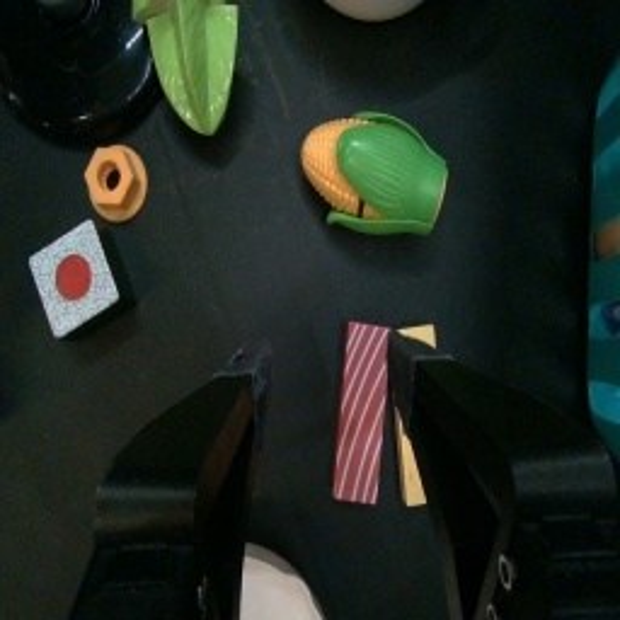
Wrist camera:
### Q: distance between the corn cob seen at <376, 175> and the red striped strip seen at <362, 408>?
9.5 cm

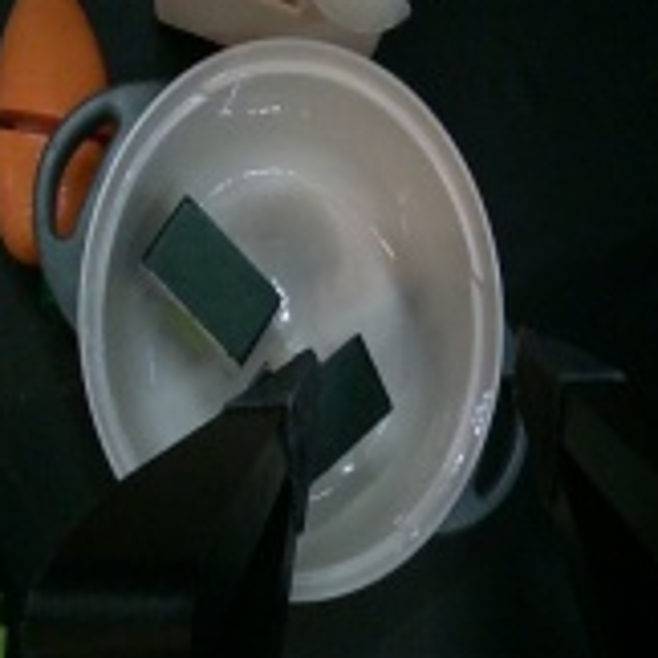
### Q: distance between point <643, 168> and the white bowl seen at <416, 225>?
14.0 cm

